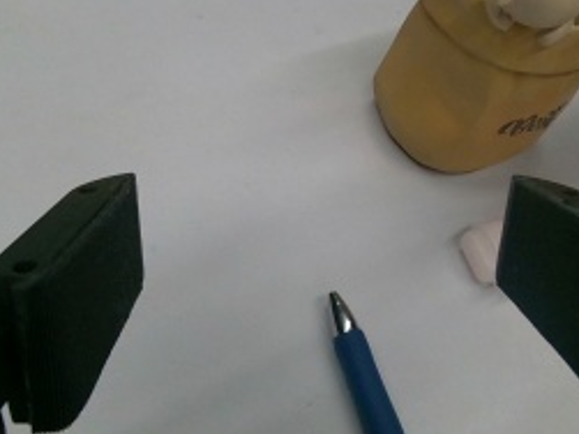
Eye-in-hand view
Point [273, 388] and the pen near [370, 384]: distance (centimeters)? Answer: 3.2 centimeters
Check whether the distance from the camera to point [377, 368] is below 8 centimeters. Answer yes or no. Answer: No
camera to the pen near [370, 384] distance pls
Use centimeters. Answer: 16.4 centimeters
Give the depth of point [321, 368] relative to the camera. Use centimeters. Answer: 17.4 centimeters
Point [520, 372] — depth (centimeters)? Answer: 18.2 centimeters
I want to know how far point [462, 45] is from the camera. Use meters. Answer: 0.179 meters
